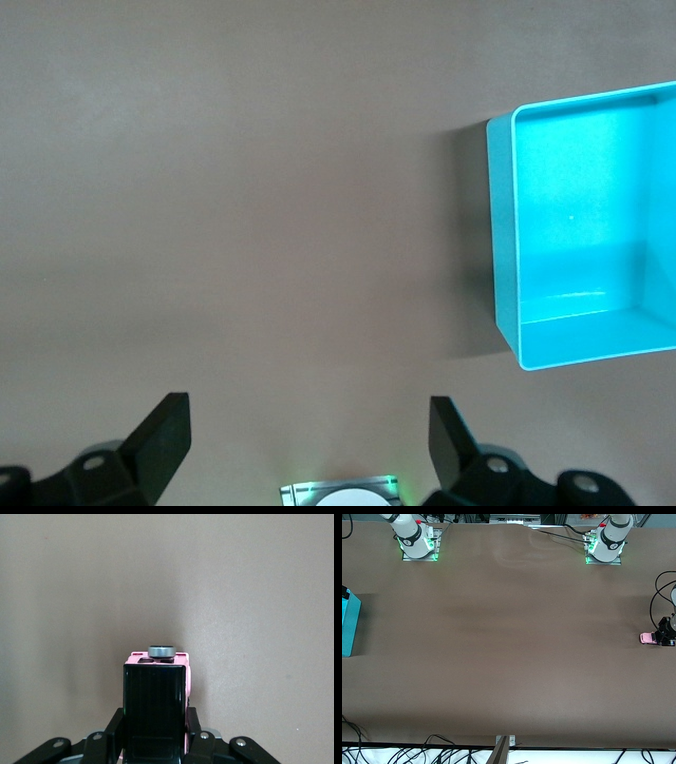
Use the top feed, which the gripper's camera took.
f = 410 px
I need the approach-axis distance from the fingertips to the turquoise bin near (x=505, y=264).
Along where the gripper points, the separation between its tips and the turquoise bin near (x=505, y=264) is 372 millimetres.
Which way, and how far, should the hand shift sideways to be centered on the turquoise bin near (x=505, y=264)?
The arm's lateral step to align the jaws with the turquoise bin near (x=505, y=264) is 232 millimetres to the right.
